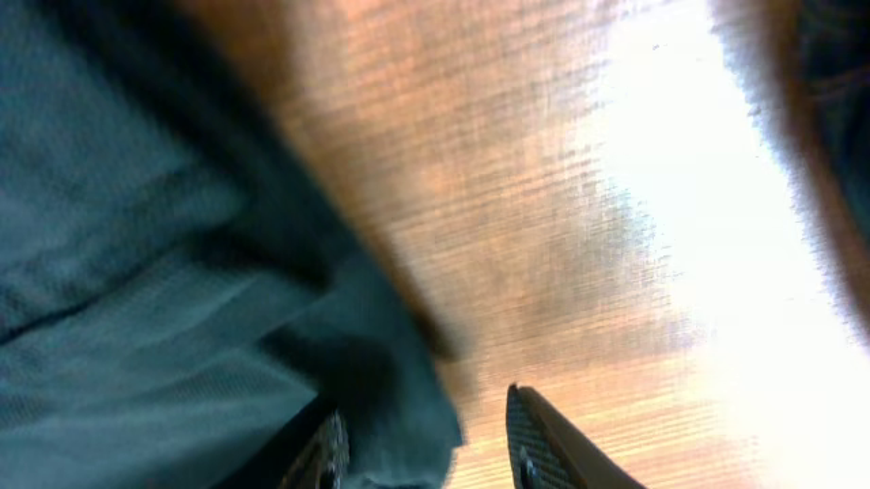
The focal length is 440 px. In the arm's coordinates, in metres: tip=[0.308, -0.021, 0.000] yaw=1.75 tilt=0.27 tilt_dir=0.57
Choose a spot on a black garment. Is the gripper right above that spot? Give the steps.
Black garment: pixel (200, 306)
Going straight down, the gripper lands at: (425, 364)
Gap right in the picture ≈ -0.041 m
Gap up in the picture ≈ 0.028 m
Picture right, in the arm's axes = (cos(yaw), sin(yaw)) = (cos(1.75), sin(1.75)) = (-0.178, 0.984)
Picture up, in the arm's axes = (-sin(yaw), cos(yaw)) = (-0.984, -0.178)
Move = gap right × picture right + gap up × picture up = -0.041 × (-0.178, 0.984) + 0.028 × (-0.984, -0.178) = (-0.020, -0.045) m
New position = tip + move = (0.308, -0.021) + (-0.020, -0.045) = (0.288, -0.066) m
Length of the move = √((-0.020)² + (-0.045)²) = 0.049 m
Lined up (within 0.02 m)? 0.049 ≥ 0.02, so no
